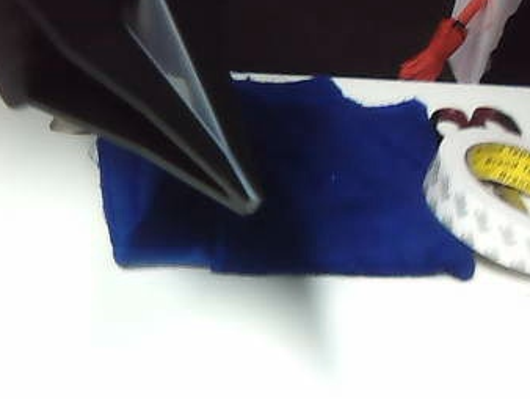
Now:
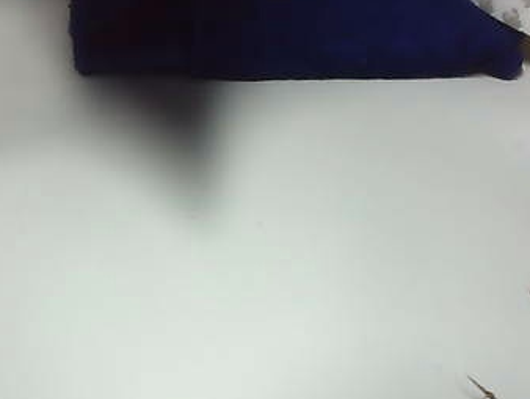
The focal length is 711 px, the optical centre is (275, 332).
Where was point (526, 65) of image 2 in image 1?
[478, 268]
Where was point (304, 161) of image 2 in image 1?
[309, 366]
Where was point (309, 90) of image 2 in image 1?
[308, 290]
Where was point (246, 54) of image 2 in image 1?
[259, 259]
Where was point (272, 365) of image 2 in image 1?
out of view
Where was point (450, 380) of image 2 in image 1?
out of view
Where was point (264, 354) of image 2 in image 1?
out of view
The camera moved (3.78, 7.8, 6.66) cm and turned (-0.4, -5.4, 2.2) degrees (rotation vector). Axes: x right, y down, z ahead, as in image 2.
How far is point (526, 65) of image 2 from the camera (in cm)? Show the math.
In image 1: (478, 268)
Lens distortion: small
Corrected for the turn = (478, 268) rotated by (0.4, 5.4, -2.2) degrees = (550, 252)
Shift in y = 252 - 65 = 187 px
Pixels from centre = 252 - 332 = -80 px
Depth = (focal length * move down - pixels from centre * move ahead) / shift = (711 * 7.8 - (-80) * 6.66) / 187 = (5545.8 - (-532.8)) / 187 = 6078.6 / 187 = 32.5 cm
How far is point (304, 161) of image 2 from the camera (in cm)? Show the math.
In image 1: (309, 366)
Lens distortion: small
Corrected for the turn = (309, 366) rotated by (0.4, 5.4, -2.2) degrees = (378, 359)
Shift in y = 359 - 161 = 198 px
Pixels from centre = 359 - 332 = 27 px
Depth = (focal length * move down - pixels from centre * move ahead) / shift = (711 * 7.8 - 27 * 6.66) / 198 = (5545.8 - 179.82) / 198 = 5365.98 / 198 = 27.1 cm
